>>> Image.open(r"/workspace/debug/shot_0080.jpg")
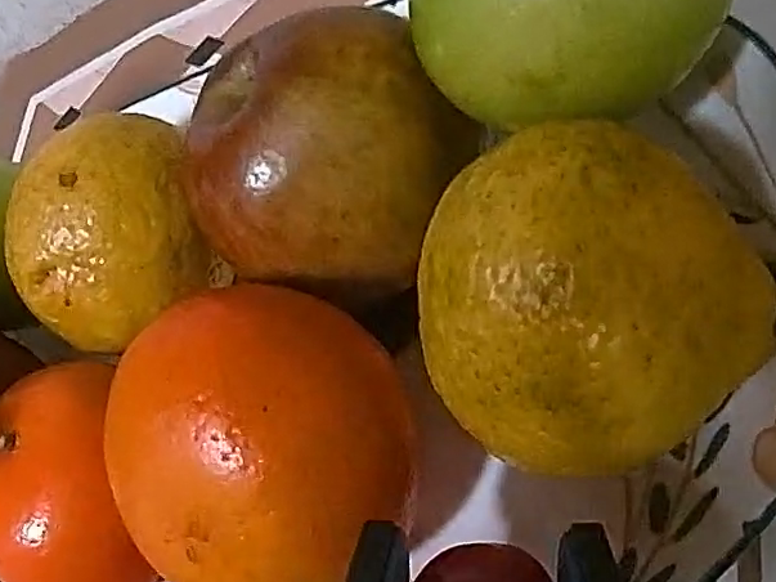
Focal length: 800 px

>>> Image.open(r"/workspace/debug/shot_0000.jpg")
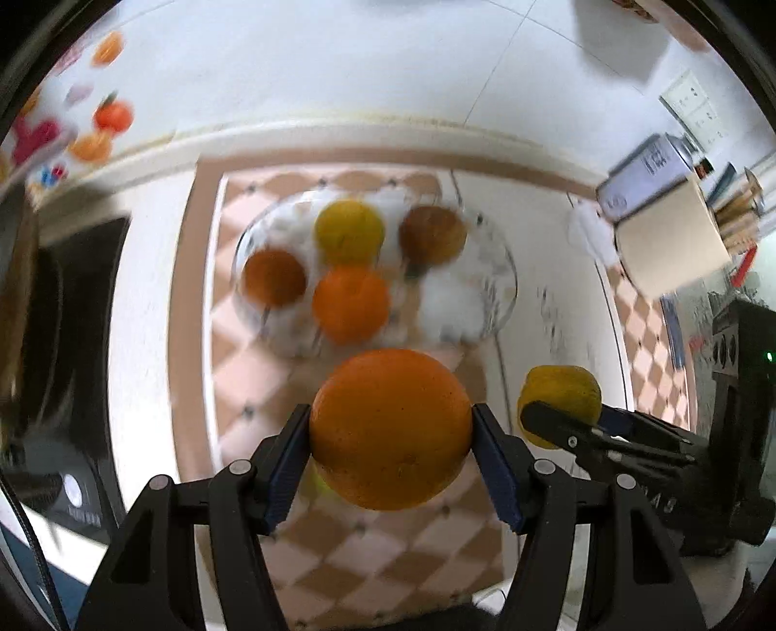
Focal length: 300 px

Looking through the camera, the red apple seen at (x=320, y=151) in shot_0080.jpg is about six inches away.
